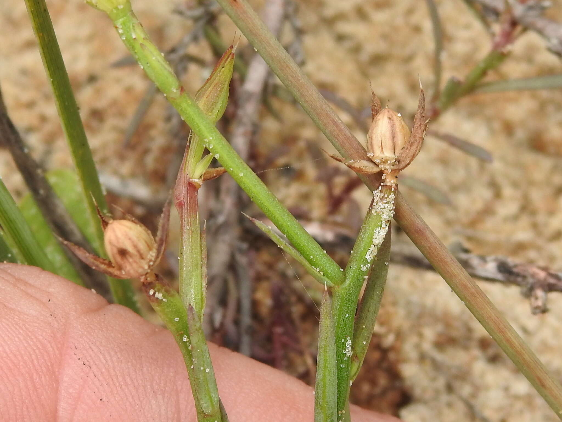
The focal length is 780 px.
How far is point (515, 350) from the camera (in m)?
0.05
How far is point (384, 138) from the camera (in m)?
0.04
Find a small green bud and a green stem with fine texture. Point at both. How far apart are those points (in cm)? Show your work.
Small green bud: pixel (217, 86), depth ≈ 4.5 cm
Green stem with fine texture: pixel (217, 141), depth ≈ 4.3 cm
Offset across the image ≈ 0.3 cm
Depth offset = 4.5 − 4.3 = 0.2 cm
Straight-line distance = √(offset across the image² + depth offset²) = √(0.3² + 0.2²) = 0.4 cm
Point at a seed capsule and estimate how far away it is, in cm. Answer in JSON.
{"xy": [129, 247], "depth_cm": 4.2}
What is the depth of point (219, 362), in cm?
6.7
